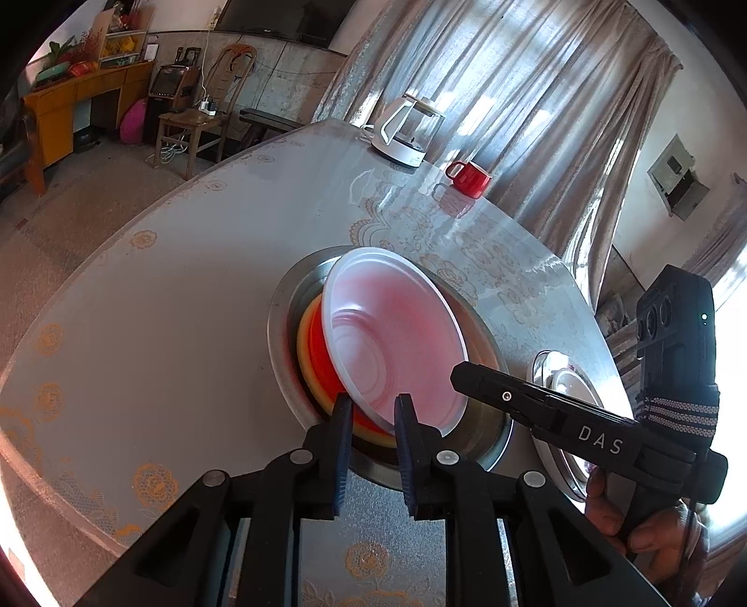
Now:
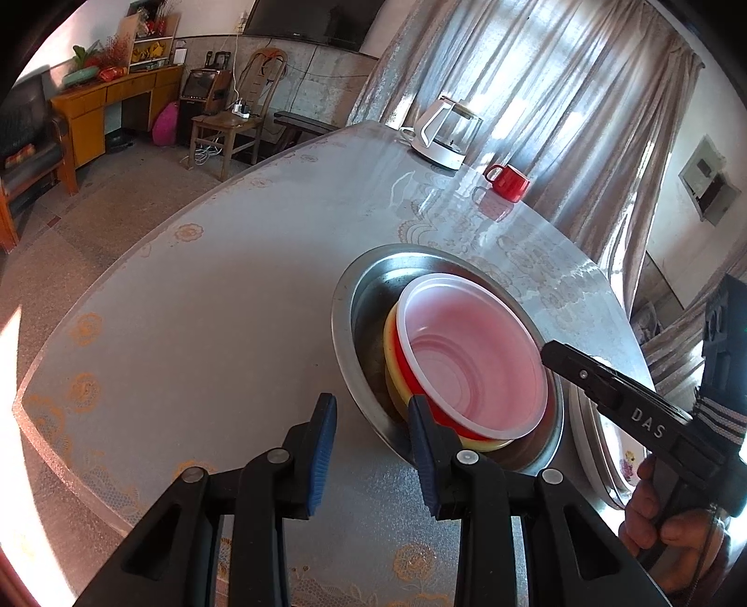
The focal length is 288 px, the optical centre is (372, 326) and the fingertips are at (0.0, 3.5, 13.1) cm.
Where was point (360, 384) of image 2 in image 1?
[292, 387]
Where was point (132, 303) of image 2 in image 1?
[90, 312]
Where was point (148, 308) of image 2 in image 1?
[105, 317]
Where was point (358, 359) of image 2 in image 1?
[291, 363]
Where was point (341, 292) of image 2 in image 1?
[278, 297]
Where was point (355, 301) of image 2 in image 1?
[294, 305]
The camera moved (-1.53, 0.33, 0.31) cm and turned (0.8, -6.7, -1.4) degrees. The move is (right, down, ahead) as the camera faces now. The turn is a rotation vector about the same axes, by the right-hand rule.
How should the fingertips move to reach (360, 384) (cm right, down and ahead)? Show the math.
Match in image 1: (292, 387)
Lens distortion: too large to triangulate
Depth ≈ 11.8 cm
Right of the camera = (x - centre x) * depth / focal length = (360 - 372) * 11.8 / 288 = -0.5 cm
Down from the camera = (y - centre y) * depth / focal length = (384 - 326) * 11.8 / 288 = 2.4 cm
Offset = (right, down, depth) - fingertips = (-0.5, 2.4, 11.8) - (0.0, 3.5, 13.1) = (-0.5, -1.1, -1.3) cm
If I closed now, would that point be between the fingertips? maybe
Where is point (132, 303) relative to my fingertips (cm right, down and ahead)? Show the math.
Match in image 1: (90, 312)
Lens distortion: too large to triangulate
Depth ≈ 14.4 cm
Right of the camera ≈ -16.3 cm
Down from the camera ≈ -1.6 cm
Offset = (right, down, depth) - fingertips = (-16.3, -1.6, 14.4) - (0.0, 3.5, 13.1) = (-16.3, -5.1, 1.3) cm
If I closed now, would that point be between the fingertips? no
